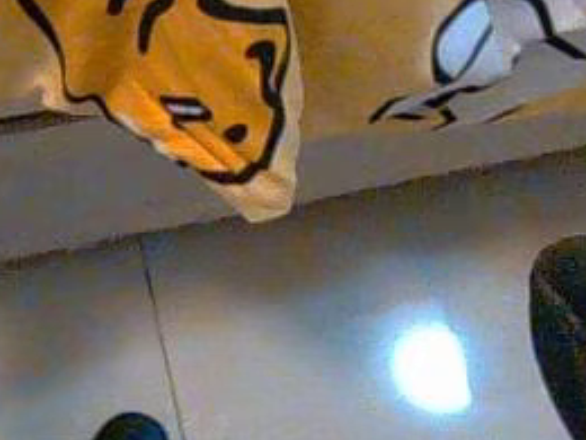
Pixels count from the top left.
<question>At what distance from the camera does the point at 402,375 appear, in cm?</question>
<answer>about 70.2 centimeters</answer>
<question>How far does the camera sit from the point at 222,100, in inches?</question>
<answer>about 13.0 inches</answer>
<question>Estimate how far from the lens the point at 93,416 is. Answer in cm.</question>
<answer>about 66.6 centimeters</answer>
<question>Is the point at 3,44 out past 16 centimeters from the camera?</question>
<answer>yes</answer>
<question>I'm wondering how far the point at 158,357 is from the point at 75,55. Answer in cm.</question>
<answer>about 36.7 centimeters</answer>
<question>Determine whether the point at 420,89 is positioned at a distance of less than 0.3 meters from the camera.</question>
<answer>no</answer>
